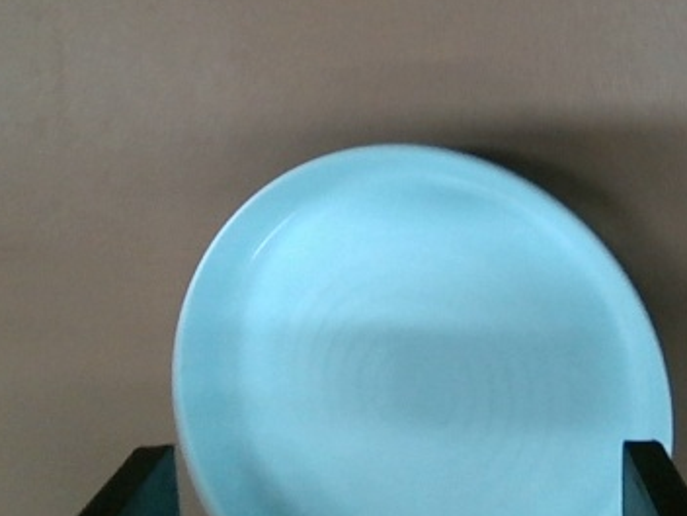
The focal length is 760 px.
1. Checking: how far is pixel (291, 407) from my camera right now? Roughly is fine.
About 31 cm
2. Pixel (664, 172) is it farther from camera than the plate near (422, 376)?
No
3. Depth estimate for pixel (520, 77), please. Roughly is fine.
About 25 cm
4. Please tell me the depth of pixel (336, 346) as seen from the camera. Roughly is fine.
About 30 cm
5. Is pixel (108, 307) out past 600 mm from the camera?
No
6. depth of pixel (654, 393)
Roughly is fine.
About 25 cm
